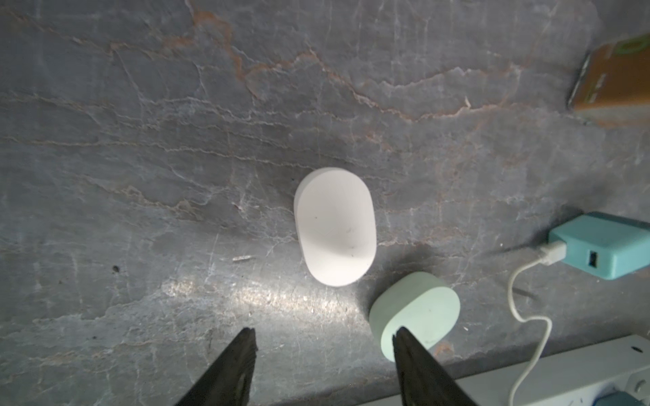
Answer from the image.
Determine whether the gripper is lined up with the mint case at (414,310) to a tolerance of 1 inch. Answer: No
Horizontal and vertical move so the jaws point at the white headset case at (334,227)? A rough figure will do. Answer: Right by 0 inches and up by 1 inch
Looking at this photo, what's the depth of the mint case at (414,310)? A rough figure will do. Answer: 5 inches
Question for the scene: gripper goes 0.7 inches ahead in its facing direction — is the white headset case at (334,227) still beyond it? Answer: Yes
